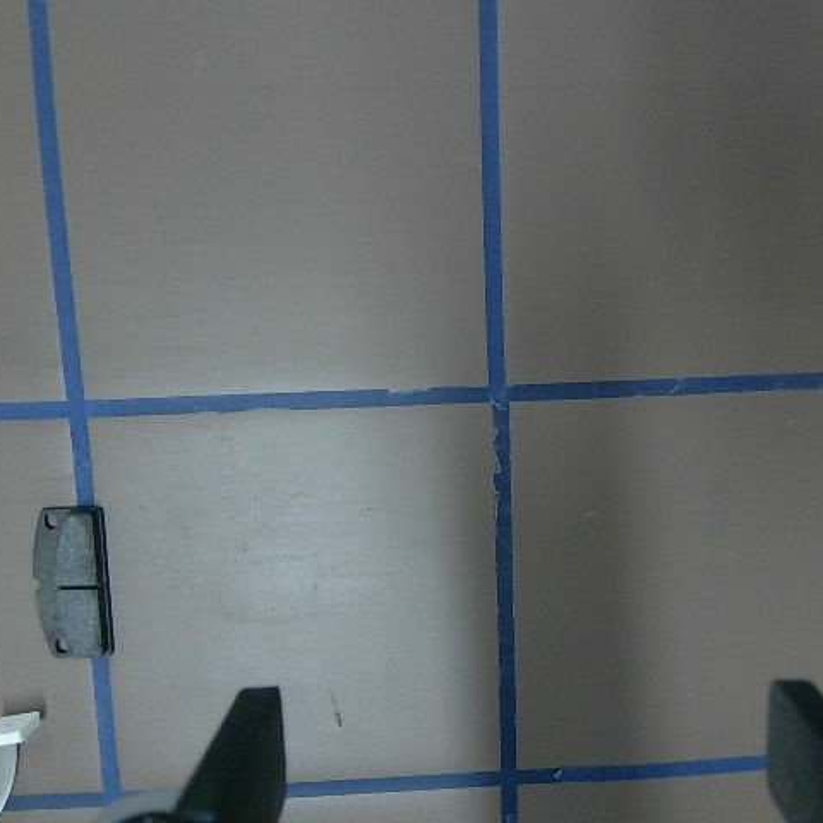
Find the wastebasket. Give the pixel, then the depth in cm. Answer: No wastebasket in view
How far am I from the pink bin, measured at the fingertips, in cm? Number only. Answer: Can't see any pink bin
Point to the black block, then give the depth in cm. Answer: [74, 580], 45.6 centimeters
